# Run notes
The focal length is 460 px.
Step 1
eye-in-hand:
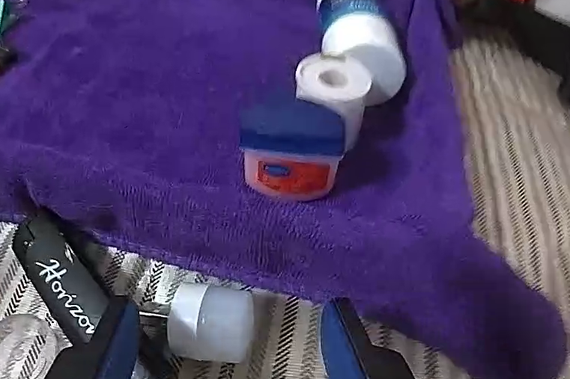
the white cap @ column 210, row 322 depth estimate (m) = 0.12
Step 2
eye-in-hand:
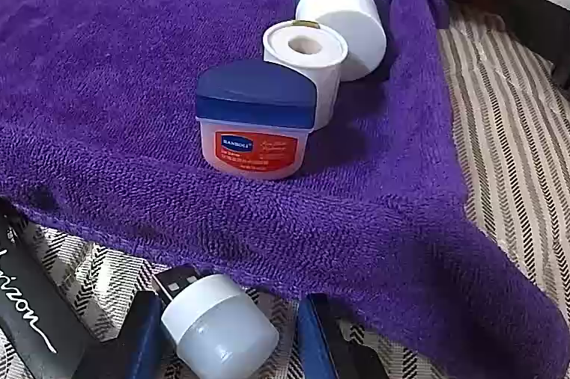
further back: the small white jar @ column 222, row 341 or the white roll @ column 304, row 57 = white roll
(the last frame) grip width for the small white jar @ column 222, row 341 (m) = 0.03
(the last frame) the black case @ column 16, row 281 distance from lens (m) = 0.11
